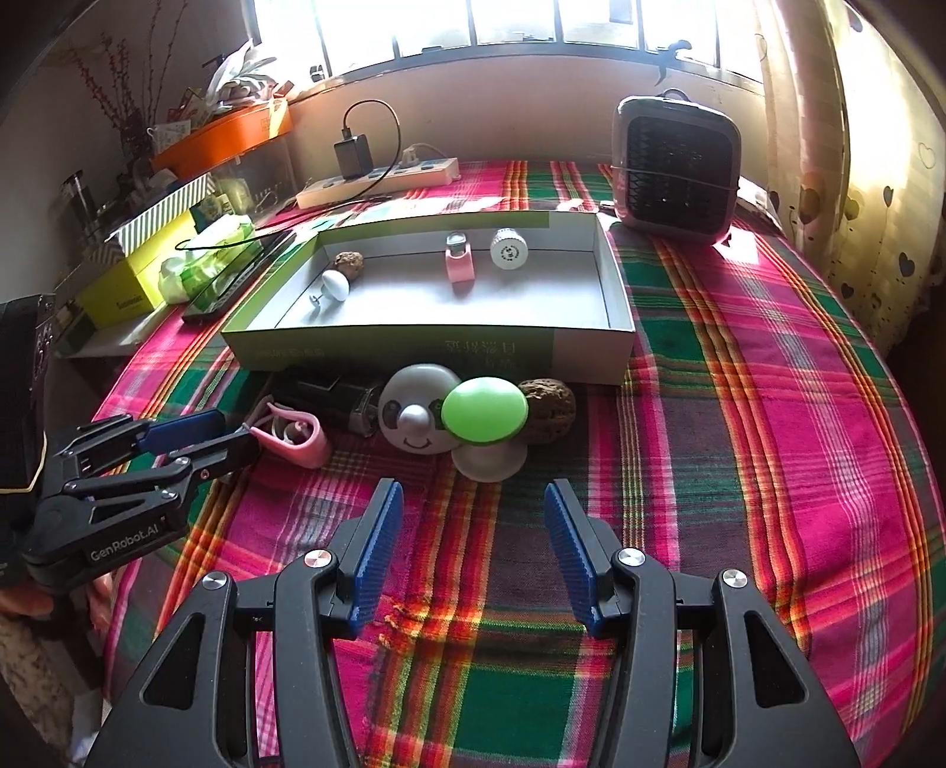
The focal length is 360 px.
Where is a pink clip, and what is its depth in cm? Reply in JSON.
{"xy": [294, 436], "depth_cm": 16.7}
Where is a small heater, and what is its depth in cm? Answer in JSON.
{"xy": [674, 153], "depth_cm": 21.4}
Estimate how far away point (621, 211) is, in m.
0.282
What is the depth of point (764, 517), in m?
0.116
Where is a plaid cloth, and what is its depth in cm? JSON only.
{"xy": [757, 441], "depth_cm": 14.1}
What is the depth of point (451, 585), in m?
0.124
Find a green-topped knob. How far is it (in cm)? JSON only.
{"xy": [488, 409], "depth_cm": 13.9}
